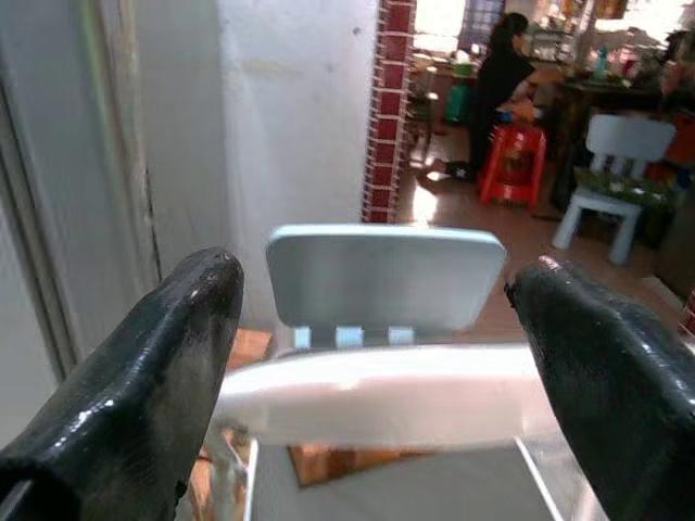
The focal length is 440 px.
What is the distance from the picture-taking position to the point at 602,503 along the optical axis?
0.243 feet

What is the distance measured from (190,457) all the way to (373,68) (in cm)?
91.7

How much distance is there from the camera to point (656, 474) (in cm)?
6.1

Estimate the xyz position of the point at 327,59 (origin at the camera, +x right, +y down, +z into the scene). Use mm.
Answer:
(-42, -397, 891)

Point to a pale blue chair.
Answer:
(386,277)

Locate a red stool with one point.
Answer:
[513, 163]

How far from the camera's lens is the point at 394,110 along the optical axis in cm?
91.4

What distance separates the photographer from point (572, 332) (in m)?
0.079

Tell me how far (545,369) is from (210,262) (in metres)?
0.073

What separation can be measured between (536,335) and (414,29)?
885 mm

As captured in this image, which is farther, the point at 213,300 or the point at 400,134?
the point at 400,134

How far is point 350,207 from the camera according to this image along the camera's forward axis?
40.64 inches

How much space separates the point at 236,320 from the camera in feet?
0.322

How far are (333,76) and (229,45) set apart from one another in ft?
0.729

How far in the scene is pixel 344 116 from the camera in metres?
0.937

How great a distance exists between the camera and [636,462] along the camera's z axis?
0.064 m

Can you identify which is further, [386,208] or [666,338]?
[386,208]

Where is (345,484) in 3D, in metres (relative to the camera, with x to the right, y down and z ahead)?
(-0.003, 0.277, 0.527)

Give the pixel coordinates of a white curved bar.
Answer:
(380, 396)
